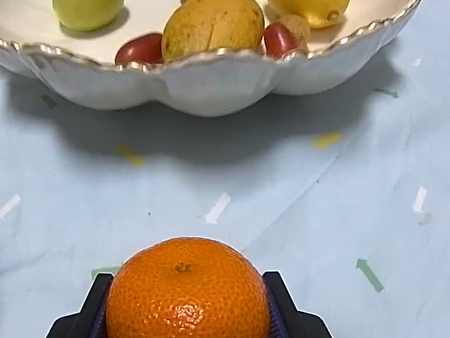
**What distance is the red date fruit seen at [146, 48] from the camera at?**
0.19 m

